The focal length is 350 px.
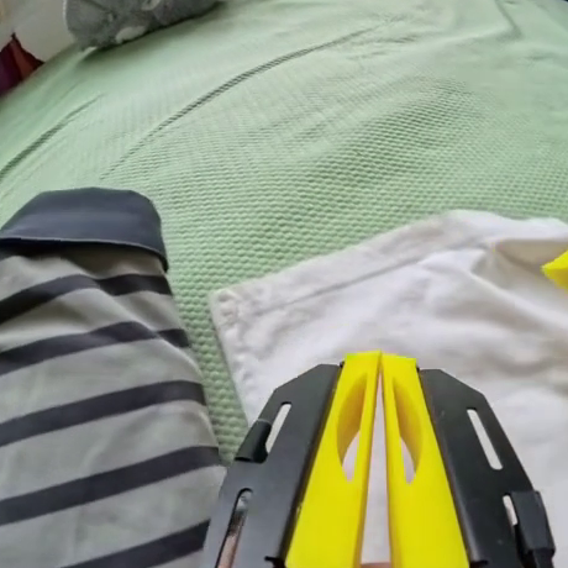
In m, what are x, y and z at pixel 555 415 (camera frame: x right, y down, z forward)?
(0.197, 0.088, 0.186)

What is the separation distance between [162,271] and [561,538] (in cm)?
34.3

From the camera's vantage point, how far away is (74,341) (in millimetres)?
187

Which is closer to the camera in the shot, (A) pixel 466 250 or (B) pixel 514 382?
(B) pixel 514 382

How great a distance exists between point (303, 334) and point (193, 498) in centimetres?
14.8

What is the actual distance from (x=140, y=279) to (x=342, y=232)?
6.80 inches

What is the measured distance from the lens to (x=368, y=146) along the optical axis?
14.09 inches

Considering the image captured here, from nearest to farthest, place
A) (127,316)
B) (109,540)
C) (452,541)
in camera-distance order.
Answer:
1. (452,541)
2. (109,540)
3. (127,316)

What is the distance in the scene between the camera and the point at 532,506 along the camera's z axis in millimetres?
51

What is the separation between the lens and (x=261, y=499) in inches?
2.69

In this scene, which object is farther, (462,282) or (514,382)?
(462,282)

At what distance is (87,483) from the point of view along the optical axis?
14.7 cm

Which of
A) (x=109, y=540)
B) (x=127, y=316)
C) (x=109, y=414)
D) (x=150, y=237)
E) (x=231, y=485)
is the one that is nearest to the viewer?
(x=231, y=485)

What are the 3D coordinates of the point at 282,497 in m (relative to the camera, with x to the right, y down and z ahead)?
(-0.003, 0.046, 0.068)

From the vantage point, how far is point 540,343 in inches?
8.43

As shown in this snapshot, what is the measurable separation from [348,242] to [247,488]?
0.255 meters

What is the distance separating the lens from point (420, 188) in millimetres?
322

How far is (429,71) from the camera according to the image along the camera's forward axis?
16.87 inches

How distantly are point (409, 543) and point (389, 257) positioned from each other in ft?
0.839

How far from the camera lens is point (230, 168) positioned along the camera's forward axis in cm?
37.9

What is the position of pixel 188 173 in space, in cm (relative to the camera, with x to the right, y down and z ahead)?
(-10.9, -12.5, 39.1)

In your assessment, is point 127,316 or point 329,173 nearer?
point 127,316

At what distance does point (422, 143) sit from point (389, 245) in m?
0.148
